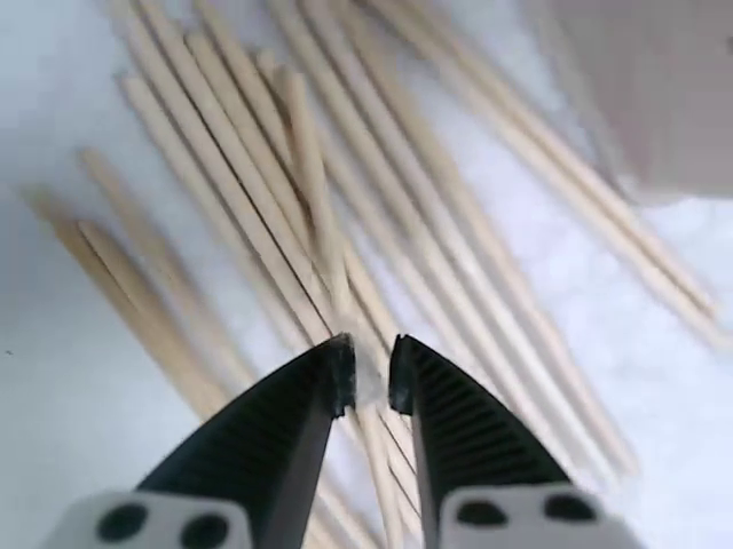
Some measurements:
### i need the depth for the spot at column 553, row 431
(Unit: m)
0.201

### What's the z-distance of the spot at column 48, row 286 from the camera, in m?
0.173

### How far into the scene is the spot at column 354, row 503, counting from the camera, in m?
0.200

